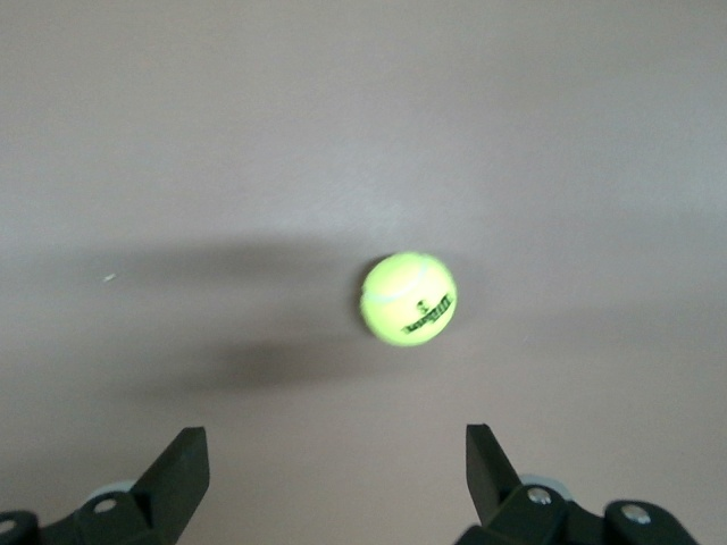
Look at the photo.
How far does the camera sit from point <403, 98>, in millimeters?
About 349 mm.
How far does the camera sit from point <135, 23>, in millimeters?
About 321 mm.
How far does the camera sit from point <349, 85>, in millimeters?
About 343 mm.
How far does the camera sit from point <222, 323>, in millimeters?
About 344 mm.
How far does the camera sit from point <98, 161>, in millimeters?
About 325 mm.
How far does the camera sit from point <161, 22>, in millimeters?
About 323 mm.
